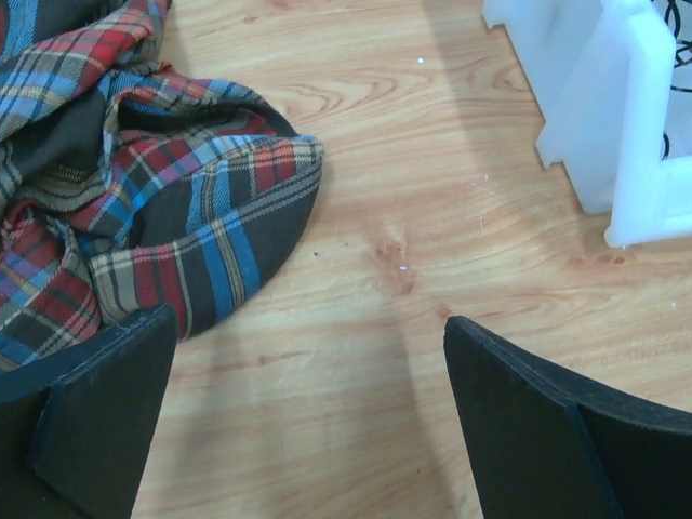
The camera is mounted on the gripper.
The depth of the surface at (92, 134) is eighteen centimetres.
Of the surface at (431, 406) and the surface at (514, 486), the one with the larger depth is the surface at (431, 406).
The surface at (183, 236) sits nineteen centimetres from the camera.
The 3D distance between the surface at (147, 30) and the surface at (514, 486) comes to twenty-two centimetres.
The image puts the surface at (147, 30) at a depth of twenty centimetres.
